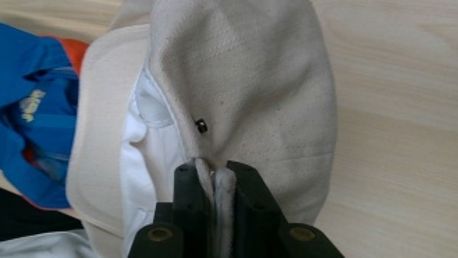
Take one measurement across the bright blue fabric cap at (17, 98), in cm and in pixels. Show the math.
True size ≈ 16.6 cm
Endpoints: (14, 186), (21, 31)
Size in pixels = √((21 - 14)² + (186 - 31)²) = 155 px
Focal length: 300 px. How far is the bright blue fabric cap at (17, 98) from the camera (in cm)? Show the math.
Distance = focal length · true size / size in pixels = 300 · 16.6 / 155 = 32.1 cm
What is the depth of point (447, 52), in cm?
22.3
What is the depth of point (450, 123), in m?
0.229
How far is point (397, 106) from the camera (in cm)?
23.8
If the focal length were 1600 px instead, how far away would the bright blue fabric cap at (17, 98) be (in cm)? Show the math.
Distance = focal length · true size / size in pixels = 1600 · 16.6 / 155 = 171.4 cm
